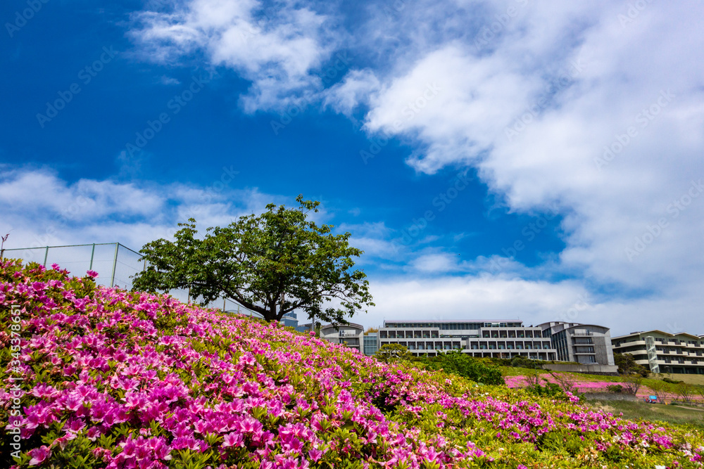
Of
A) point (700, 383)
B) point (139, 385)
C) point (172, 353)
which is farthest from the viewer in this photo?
point (700, 383)

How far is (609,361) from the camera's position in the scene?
259ft

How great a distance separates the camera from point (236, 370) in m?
3.52

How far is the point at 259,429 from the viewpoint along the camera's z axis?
8.46 feet

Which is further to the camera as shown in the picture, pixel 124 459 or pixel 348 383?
pixel 348 383

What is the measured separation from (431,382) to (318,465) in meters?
3.78

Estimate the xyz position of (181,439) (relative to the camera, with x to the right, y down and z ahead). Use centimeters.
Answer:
(-102, 123, 232)

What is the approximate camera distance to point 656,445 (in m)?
5.23

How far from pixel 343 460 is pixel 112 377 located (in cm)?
180

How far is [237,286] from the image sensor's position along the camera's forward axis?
71.6 ft

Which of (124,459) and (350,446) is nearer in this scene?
(124,459)

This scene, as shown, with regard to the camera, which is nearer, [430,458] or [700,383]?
[430,458]

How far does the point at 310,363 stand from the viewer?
16.5ft

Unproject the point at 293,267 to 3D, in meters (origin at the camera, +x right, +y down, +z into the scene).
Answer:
(-3.17, 1.78, 20.92)

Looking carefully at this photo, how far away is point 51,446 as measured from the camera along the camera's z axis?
213 centimetres

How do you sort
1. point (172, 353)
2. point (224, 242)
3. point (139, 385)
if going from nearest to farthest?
point (139, 385)
point (172, 353)
point (224, 242)

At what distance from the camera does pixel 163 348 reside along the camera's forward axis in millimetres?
3719

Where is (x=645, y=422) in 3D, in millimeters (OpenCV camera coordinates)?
(4662, 2988, 6176)

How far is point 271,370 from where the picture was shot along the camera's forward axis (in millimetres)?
3846

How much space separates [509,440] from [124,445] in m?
4.19

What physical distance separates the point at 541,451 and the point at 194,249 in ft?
67.0

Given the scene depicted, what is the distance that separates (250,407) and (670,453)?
18.2 ft

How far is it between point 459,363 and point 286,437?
21.1 metres
